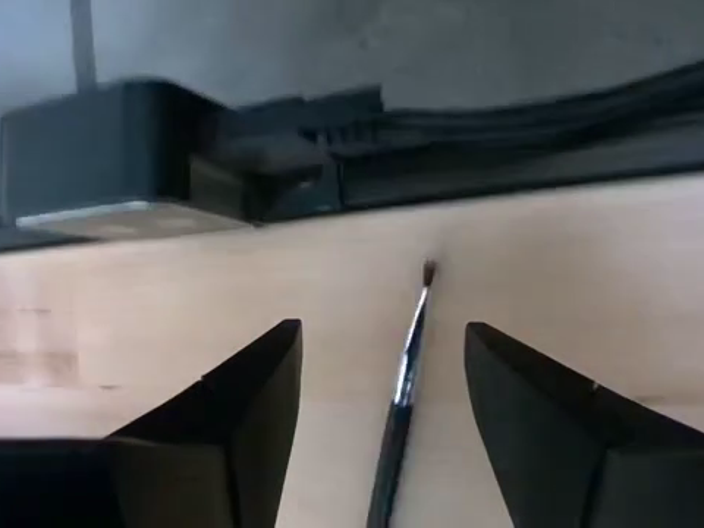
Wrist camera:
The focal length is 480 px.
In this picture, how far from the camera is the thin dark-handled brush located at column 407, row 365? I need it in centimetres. 13 centimetres
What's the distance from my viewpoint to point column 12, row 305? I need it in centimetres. 19 centimetres
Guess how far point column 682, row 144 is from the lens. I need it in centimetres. 11 centimetres
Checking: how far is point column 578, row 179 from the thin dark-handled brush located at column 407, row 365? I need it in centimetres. 6 centimetres
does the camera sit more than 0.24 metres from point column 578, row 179 Nope
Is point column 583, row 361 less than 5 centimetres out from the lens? Nope
